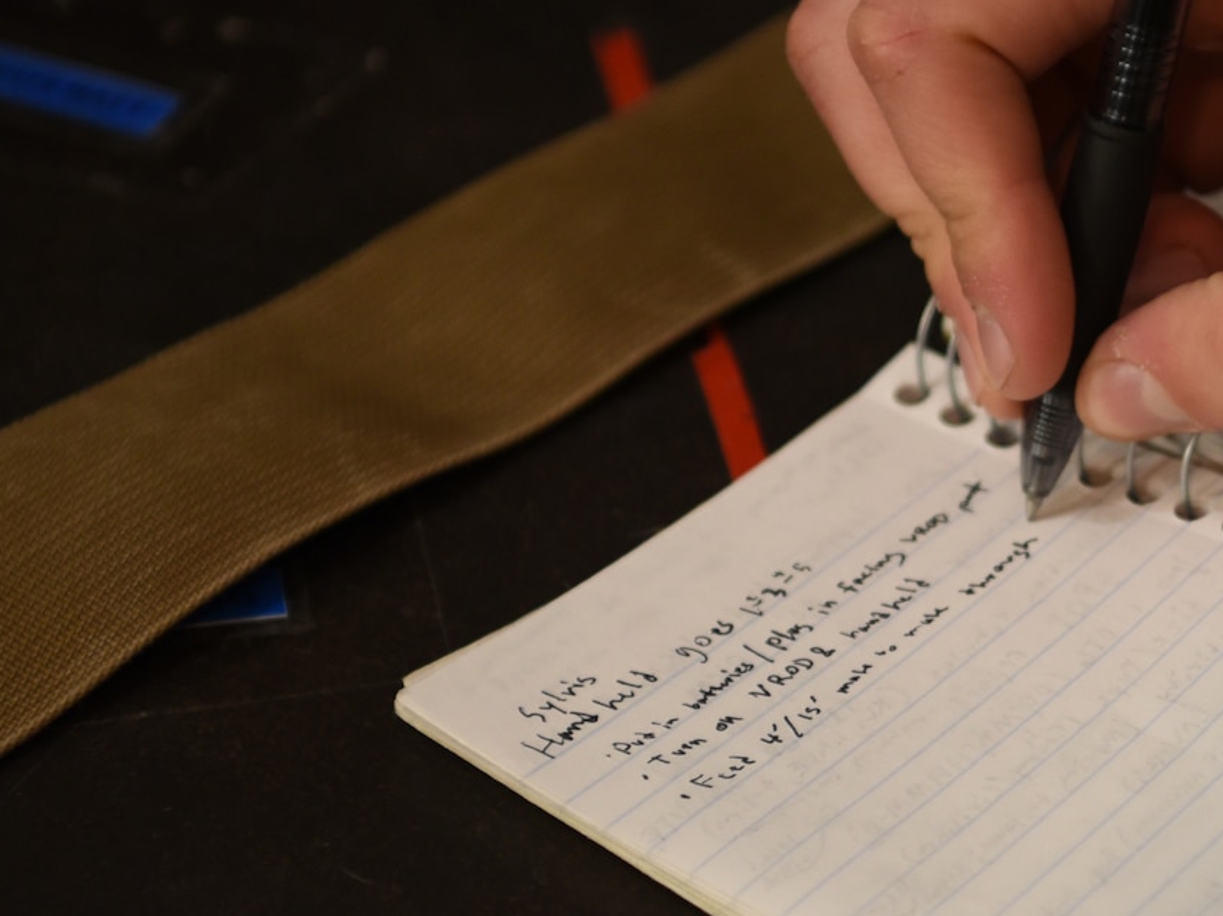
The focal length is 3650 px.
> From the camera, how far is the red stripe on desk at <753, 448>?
50.8 cm.
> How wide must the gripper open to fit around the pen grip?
1.0 cm.
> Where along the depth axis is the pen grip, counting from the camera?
47.5 cm.
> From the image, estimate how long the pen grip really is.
3.5 cm.
